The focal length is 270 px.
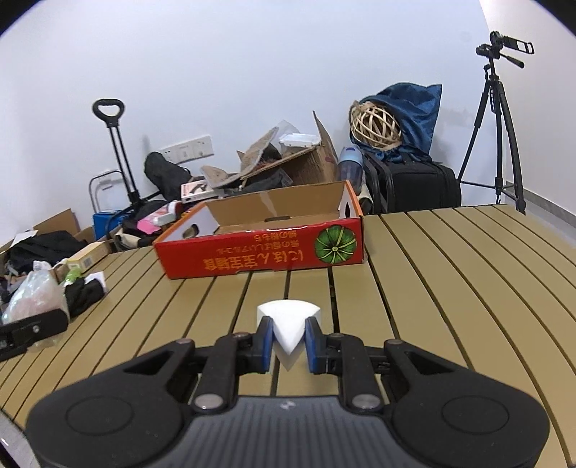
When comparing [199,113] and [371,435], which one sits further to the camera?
[199,113]

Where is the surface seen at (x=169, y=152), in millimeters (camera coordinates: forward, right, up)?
(1062, -550, 490)

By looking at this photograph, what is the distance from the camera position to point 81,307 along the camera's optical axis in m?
0.385

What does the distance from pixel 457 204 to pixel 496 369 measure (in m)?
0.684

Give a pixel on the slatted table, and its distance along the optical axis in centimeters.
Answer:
(450, 288), 28.7 centimeters

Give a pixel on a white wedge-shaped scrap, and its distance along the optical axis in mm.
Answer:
(288,324), 140 mm

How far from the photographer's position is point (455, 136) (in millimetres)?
944

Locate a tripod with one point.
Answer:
[500,119]

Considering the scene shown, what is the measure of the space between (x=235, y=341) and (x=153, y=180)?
113.4 cm

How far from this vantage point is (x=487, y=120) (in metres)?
0.870

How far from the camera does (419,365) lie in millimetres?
76

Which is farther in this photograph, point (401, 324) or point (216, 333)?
point (216, 333)

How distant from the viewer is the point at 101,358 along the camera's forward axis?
0.893 feet

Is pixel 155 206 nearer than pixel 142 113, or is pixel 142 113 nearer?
pixel 155 206

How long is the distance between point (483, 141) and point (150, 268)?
4.578ft

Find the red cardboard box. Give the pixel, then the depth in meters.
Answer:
(263, 252), 0.383 meters

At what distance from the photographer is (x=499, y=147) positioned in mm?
694

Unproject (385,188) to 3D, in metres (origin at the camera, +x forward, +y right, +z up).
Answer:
(0.531, 0.204, 0.152)

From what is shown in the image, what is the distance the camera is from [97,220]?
1.083 m

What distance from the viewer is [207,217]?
1.926 feet

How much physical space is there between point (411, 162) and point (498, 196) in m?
0.423
